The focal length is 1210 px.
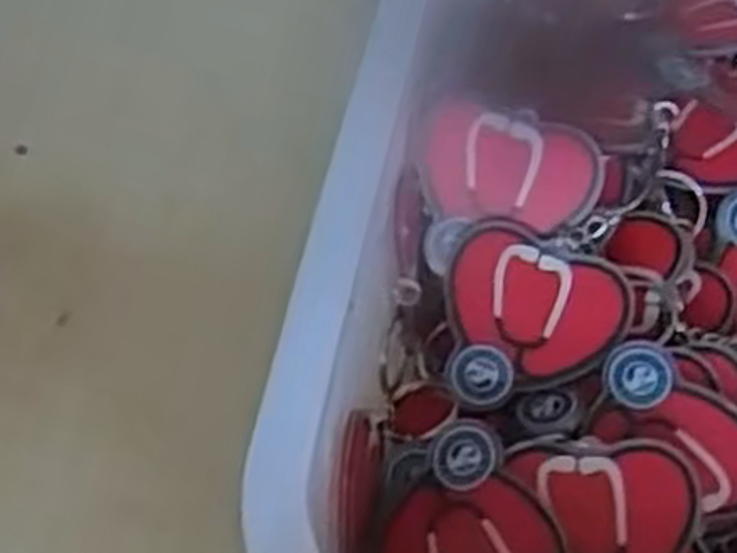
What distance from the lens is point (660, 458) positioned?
309 mm

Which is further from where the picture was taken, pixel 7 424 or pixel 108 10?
pixel 108 10

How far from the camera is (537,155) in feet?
1.140

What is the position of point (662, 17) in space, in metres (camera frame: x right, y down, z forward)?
(0.104, -0.092, 0.428)

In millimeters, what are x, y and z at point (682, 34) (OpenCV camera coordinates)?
(110, -85, 422)

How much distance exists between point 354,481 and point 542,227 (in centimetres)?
9.7

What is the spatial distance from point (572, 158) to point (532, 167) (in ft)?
0.039

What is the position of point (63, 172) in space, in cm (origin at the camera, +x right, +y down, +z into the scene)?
(-9.9, -3.4, 40.0)

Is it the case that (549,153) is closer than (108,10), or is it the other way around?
(549,153)

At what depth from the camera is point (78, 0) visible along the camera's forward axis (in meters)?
0.444

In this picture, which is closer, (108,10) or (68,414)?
(68,414)

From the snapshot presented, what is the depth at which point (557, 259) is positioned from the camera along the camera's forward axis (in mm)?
344

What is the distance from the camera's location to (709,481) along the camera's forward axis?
1.041 ft

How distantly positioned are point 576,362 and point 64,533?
0.146 metres

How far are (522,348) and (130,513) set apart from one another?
0.116 metres

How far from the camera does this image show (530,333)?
0.339 metres

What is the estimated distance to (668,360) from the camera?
330 mm

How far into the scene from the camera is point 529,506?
0.994 ft

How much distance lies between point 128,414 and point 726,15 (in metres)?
0.246

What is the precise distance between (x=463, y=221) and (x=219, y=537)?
11.3 cm

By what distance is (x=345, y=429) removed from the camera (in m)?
0.294
